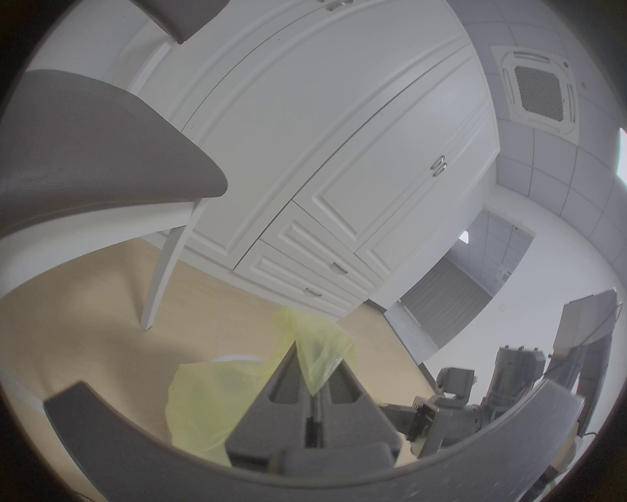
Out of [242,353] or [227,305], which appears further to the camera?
[227,305]

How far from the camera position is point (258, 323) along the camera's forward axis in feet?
2.097

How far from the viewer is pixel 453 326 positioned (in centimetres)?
467.8

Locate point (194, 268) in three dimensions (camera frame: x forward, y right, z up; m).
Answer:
(0.583, -0.471, -0.067)

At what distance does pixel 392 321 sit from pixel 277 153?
9.836 ft

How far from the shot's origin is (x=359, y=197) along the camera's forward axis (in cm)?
62.8

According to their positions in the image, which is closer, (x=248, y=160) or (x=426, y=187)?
(x=248, y=160)

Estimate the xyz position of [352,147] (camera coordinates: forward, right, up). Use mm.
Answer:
(512, 133, 352)

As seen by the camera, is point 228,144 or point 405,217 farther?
point 405,217

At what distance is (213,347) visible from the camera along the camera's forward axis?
42.0cm

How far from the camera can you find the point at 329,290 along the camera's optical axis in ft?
2.882

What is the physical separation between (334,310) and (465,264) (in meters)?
6.491

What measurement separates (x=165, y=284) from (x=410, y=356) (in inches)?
103.06

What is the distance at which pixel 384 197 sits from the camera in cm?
66.3

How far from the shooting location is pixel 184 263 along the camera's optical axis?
559mm

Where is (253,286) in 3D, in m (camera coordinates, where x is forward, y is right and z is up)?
(0.720, -0.267, -0.152)

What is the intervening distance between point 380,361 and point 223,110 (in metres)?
1.681

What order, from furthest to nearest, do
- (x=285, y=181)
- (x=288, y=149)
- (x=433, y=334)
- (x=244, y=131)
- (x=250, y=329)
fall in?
(x=433, y=334) → (x=250, y=329) → (x=285, y=181) → (x=288, y=149) → (x=244, y=131)

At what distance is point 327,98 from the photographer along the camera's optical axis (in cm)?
40.1

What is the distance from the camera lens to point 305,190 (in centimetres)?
55.2

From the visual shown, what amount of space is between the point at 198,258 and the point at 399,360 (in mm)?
1944

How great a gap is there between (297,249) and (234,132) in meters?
0.466

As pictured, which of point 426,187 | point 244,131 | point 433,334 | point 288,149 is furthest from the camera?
point 433,334
